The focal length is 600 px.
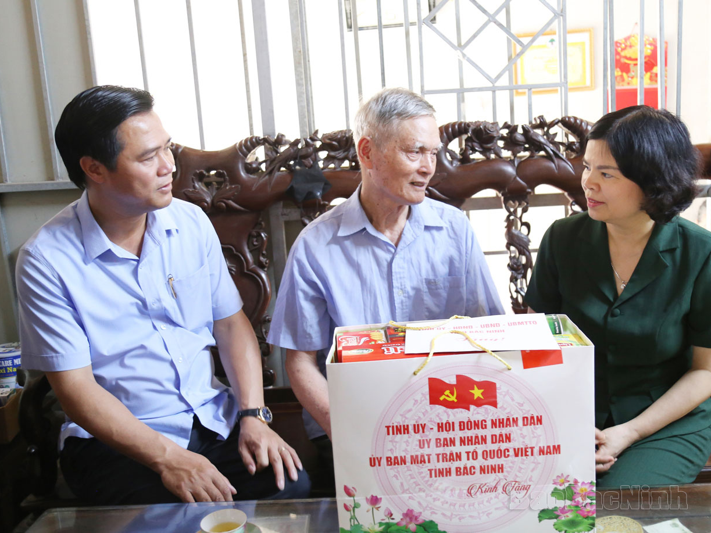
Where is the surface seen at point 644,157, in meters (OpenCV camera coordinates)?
(0.64, -0.24, 1.33)

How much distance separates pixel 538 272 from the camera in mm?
1578

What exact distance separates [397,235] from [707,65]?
2805 mm

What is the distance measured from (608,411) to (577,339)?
690 millimetres

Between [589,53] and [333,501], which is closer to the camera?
[333,501]

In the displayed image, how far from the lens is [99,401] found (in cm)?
142

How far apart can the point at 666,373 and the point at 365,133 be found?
3.10 ft

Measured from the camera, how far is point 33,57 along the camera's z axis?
85.2 inches

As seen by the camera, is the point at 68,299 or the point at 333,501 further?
the point at 68,299

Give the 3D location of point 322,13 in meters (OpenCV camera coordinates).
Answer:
(-0.17, -1.32, 3.15)

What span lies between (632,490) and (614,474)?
0.18m

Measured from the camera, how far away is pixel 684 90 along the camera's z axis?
3.59 m

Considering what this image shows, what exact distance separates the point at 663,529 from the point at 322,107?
258 cm

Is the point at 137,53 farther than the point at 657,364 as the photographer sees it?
Yes

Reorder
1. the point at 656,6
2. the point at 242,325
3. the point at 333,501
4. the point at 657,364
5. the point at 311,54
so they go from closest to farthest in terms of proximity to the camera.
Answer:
the point at 333,501 → the point at 657,364 → the point at 242,325 → the point at 311,54 → the point at 656,6

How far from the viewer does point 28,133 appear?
7.25 feet

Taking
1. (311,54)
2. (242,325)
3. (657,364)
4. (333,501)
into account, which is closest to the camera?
(333,501)

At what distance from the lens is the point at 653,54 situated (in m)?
4.00

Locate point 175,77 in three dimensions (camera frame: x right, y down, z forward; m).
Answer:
(-0.69, -0.73, 2.33)

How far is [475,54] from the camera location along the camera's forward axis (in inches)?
157

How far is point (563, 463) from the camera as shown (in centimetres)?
84

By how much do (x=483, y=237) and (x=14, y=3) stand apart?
3.31 meters

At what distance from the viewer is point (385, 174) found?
1.51 meters
